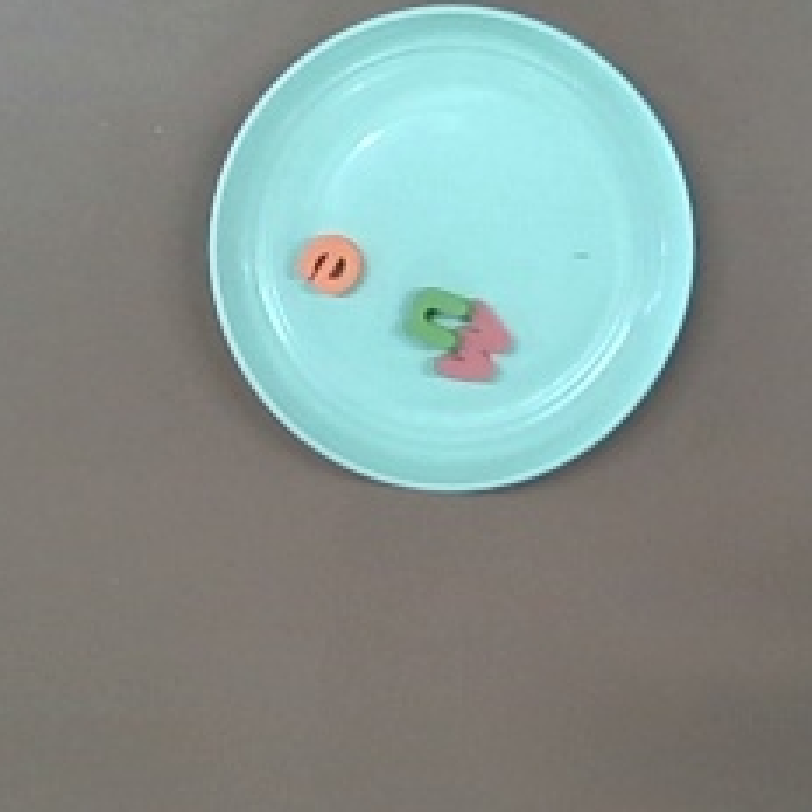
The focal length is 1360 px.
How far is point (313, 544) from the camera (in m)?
0.601
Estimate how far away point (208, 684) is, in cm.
61.2
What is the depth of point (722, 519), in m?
0.593
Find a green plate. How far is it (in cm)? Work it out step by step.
Pixel: (502, 127)
Edge pixels: (208, 248), (694, 248)
Apparent span = 694 - 208 = 486 px
True span ≈ 19.9 cm
Distance from the camera = focal length · true span / apparent span = 1360 · 19.9 / 486 = 55.7 cm
